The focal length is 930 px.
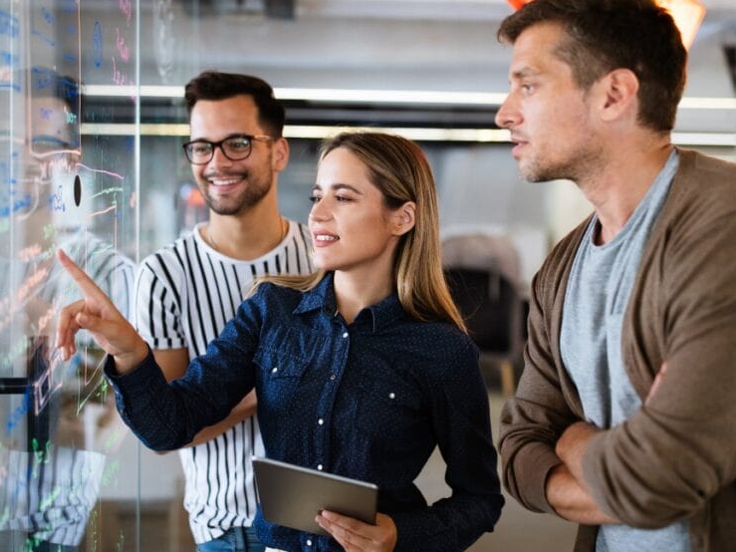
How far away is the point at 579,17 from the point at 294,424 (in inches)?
34.7

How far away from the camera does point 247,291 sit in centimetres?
226

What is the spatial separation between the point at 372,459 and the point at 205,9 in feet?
15.9

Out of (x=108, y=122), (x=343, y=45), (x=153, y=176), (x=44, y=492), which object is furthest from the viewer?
(x=343, y=45)

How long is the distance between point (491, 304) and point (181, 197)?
2.41 metres

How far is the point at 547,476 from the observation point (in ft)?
4.91

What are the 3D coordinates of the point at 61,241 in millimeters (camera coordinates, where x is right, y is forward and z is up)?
(-650, 1985, 73)

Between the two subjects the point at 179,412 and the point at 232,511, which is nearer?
the point at 179,412

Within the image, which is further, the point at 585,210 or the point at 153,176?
the point at 585,210

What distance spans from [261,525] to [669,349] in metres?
0.84

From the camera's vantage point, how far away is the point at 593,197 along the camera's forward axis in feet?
5.03

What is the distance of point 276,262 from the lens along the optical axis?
7.72ft

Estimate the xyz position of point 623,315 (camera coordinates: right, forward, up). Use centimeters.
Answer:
(39, 141, -6)

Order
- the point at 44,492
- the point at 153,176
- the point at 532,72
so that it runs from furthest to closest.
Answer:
1. the point at 153,176
2. the point at 44,492
3. the point at 532,72

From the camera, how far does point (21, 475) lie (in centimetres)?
176

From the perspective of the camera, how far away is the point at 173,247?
7.62 feet

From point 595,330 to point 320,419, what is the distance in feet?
1.76

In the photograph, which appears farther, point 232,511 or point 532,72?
point 232,511

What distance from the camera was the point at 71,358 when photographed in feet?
6.90

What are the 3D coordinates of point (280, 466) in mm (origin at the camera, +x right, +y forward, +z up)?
(-138, 1471, -299)

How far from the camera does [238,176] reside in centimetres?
230

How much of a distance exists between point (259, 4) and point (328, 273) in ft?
16.0

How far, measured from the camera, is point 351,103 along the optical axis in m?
6.63
